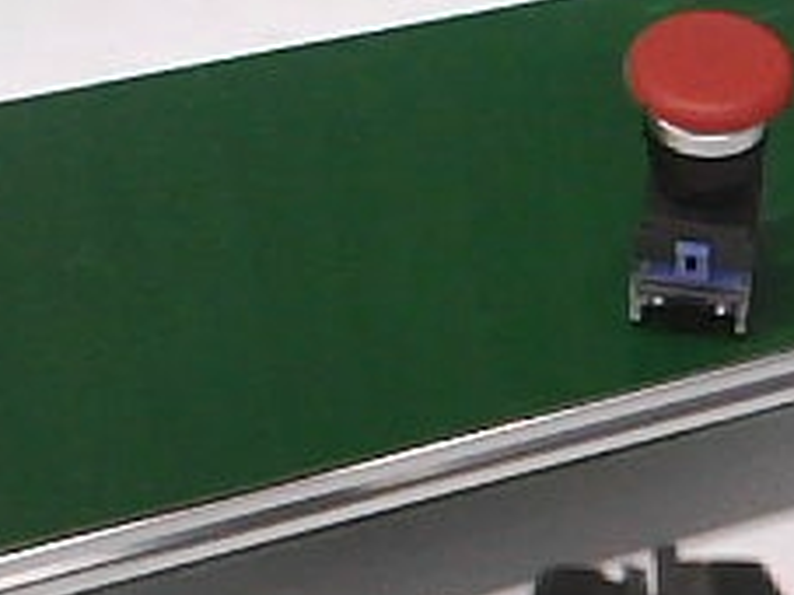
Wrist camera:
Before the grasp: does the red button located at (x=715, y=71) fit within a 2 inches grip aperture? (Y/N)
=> Y
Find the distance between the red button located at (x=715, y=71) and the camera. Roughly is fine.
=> 15 inches
